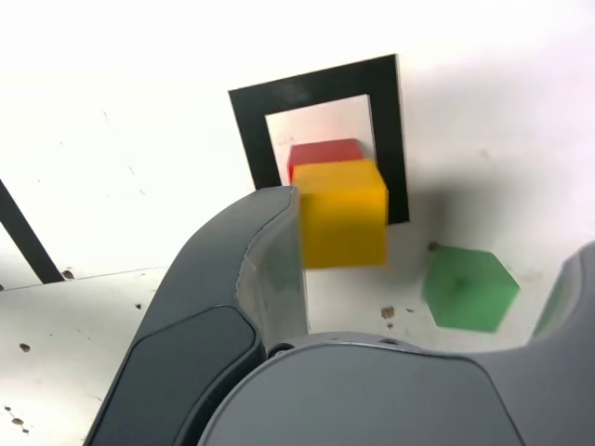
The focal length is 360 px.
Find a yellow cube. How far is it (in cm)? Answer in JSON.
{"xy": [344, 202], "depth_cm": 15.4}
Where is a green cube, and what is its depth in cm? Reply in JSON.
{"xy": [469, 292], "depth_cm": 22.7}
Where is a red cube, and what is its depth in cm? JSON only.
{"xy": [337, 150], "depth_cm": 20.9}
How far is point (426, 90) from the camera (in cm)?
20.7
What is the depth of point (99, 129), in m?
0.226
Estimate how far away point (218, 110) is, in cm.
21.8
